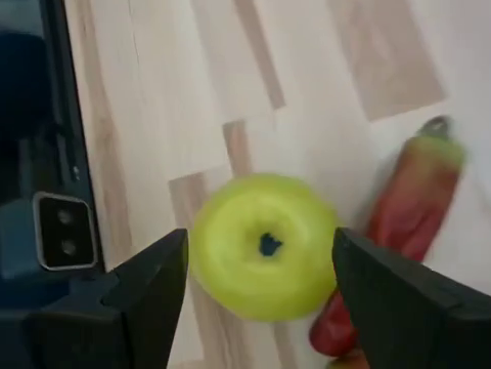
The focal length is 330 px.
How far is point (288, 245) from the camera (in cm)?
15.2
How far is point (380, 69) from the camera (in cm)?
20.1
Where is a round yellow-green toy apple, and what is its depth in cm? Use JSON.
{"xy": [262, 232], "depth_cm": 15.8}
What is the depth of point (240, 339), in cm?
19.3
